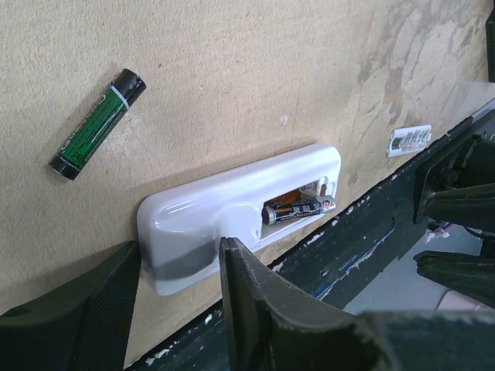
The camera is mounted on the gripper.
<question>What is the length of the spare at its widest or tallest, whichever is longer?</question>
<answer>4.2 cm</answer>
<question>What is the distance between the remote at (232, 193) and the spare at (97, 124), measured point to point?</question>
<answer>6.9 cm</answer>
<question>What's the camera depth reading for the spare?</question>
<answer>11.2 cm</answer>
